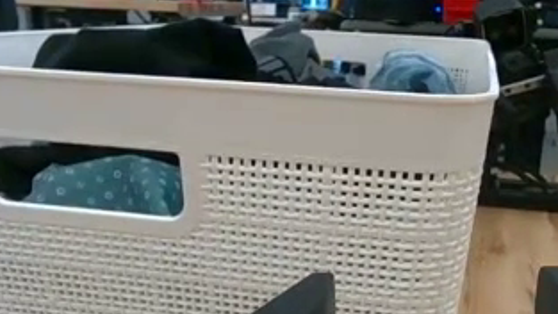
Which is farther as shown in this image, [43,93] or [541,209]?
[541,209]

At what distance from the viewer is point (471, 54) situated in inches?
19.35

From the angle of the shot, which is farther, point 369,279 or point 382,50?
point 382,50

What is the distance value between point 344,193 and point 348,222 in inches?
0.40

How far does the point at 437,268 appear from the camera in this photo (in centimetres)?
20.3

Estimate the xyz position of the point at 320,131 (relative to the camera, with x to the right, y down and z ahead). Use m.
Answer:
(0.014, -0.008, 0.194)

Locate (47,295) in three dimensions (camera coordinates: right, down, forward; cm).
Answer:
(-9.3, 5.7, 25.5)

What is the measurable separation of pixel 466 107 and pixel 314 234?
70 millimetres

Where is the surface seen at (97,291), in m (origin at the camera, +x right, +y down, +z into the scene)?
(-0.071, 0.054, 0.246)

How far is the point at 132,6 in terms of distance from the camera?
8.012 feet

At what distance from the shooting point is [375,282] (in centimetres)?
20.9

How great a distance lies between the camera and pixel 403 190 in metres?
0.195

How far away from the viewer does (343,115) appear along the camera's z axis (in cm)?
19.0

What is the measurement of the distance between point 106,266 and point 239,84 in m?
0.096

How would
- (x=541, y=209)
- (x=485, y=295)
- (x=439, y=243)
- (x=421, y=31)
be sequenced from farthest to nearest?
(x=421, y=31), (x=541, y=209), (x=485, y=295), (x=439, y=243)

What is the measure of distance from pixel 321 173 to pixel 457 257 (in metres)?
0.060

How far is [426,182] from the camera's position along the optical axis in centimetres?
19.1

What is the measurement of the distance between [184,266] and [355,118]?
0.091 m

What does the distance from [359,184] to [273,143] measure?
3.2 cm

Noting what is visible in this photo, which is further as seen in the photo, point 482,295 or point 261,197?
point 482,295

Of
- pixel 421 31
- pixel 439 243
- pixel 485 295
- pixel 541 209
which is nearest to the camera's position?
pixel 439 243

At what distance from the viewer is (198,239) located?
0.224 metres

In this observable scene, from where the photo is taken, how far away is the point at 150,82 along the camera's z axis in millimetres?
206
